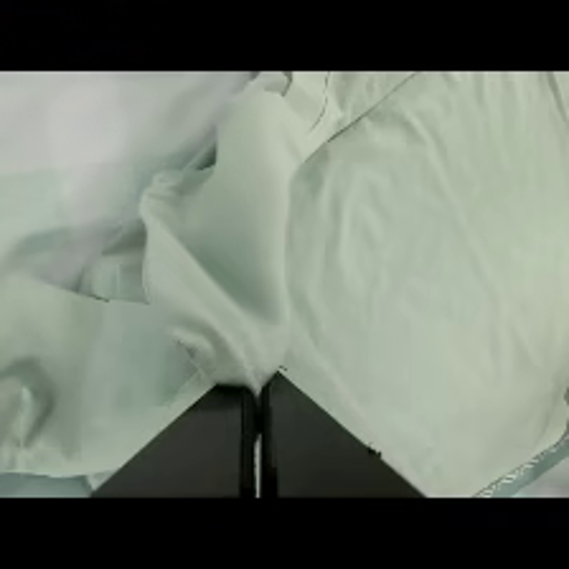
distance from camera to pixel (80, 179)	12.1in
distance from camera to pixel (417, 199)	17.0in
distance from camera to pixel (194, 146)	13.4in
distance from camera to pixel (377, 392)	17.3in
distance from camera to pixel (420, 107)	16.6in
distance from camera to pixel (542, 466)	22.7in
